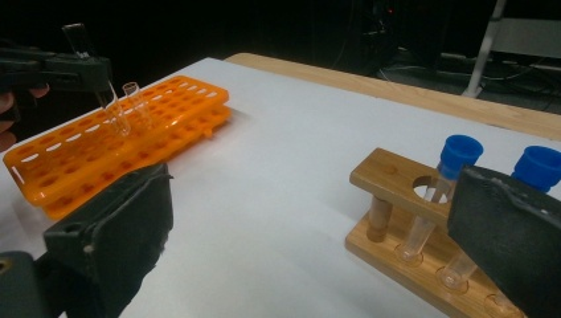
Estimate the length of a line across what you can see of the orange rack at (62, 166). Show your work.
Real size ≈ 24.0 cm
Edge pixels: (21, 191), (215, 86)
Size in the image = sqrt((215 - 21)^2 + (191 - 86)^2) = 221 px
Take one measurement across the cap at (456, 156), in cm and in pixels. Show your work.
Real size ≈ 2.2 cm
Edge pixels: (442, 175), (470, 138)
Size in the image = sqrt((470 - 442)^2 + (175 - 138)^2) = 46 px
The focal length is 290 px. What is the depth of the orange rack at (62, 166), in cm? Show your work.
Depth = focal length * real size / size in the image = 290 * 24.0 / 221 = 31.5 cm
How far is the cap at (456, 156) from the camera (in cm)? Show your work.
Depth = focal length * real size / size in the image = 290 * 2.2 / 46 = 13.9 cm
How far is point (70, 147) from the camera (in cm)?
32.0
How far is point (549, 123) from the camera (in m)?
0.36
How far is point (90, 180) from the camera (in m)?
0.29
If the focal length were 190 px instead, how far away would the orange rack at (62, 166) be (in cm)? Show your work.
Depth = focal length * real size / size in the image = 190 * 24.0 / 221 = 20.6 cm
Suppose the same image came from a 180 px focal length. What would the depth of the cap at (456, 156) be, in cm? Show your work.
Depth = focal length * real size / size in the image = 180 * 2.2 / 46 = 8.6 cm
